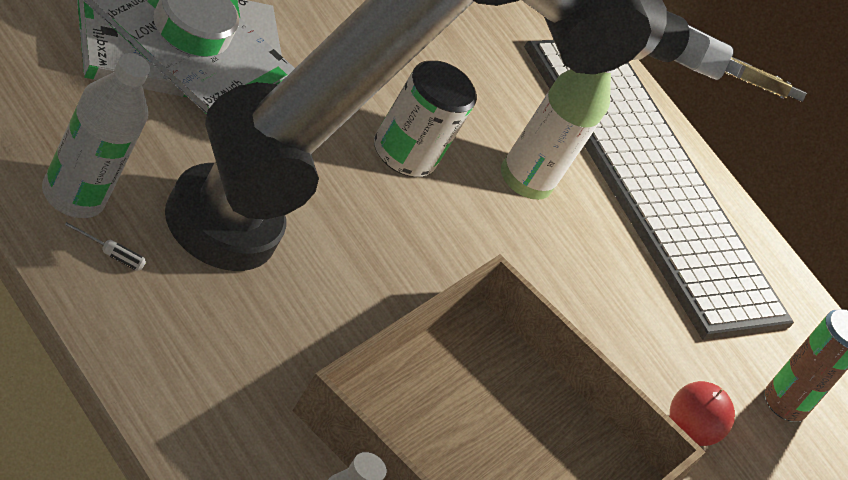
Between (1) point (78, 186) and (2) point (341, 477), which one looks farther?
(1) point (78, 186)

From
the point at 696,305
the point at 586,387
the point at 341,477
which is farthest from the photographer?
the point at 696,305

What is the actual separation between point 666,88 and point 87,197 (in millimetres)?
2364

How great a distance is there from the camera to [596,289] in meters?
2.460

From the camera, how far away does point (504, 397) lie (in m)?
2.289

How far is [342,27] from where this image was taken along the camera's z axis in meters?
2.120

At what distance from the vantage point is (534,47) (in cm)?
267.4

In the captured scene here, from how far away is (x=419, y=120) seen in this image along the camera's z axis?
239.5 cm

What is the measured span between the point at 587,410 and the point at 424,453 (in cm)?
21.4

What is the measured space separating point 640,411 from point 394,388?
254mm

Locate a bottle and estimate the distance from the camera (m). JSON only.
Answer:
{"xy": [556, 133], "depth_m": 2.447}

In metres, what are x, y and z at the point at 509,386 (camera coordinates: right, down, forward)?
(0.085, 0.146, 2.302)

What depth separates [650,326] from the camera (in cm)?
245.7

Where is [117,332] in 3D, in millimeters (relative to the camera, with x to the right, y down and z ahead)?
(-284, 86, 2136)

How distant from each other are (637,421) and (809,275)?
0.422 metres

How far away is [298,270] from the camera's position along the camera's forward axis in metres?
2.289

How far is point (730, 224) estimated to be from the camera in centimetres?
260.8

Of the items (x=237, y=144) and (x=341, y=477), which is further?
(x=237, y=144)
